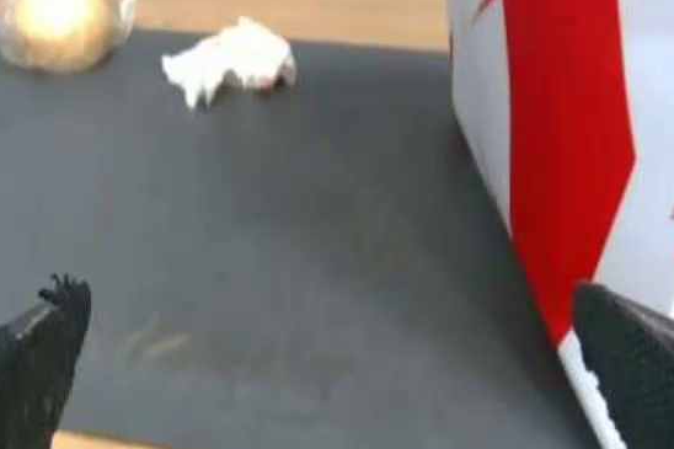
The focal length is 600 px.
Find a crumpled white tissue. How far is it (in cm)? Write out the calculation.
Position in the image: (229, 62)
Endpoints: (165, 76), (289, 44)
Apparent span = √((289 - 165)² + (76 - 44)²) = 128 px
True span ≈ 10.2 cm
Depth = focal length × true span / apparent span = 600 × 10.2 / 128 = 47.8 cm
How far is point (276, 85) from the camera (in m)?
0.481
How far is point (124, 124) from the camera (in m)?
0.429
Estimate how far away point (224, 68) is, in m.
0.462
